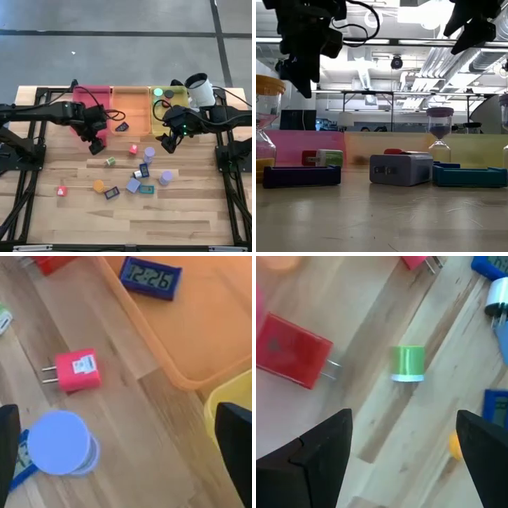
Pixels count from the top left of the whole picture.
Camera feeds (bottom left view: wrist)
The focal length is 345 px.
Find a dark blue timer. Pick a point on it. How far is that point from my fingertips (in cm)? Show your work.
Where the fingertips would meet: at (124, 415), depth: about 10.9 cm
Dark blue timer: at (149, 277), depth: about 36.8 cm
Forward = object depth - fingertip depth = 36.8 - 10.9 = 25.9 cm
Right of the fingertips: about 5.2 cm
Down from the fingertips: about -10.3 cm
Straight-line distance = sqrt(forward^2 + right^2 + down^2) = sqrt(25.9^2 + 5.2^2 + (-10.3)^2) = 28.4 cm
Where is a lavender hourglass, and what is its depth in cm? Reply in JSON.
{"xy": [62, 443], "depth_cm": 23.5}
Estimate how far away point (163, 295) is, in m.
0.36
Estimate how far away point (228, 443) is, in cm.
9.8
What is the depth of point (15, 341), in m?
0.38
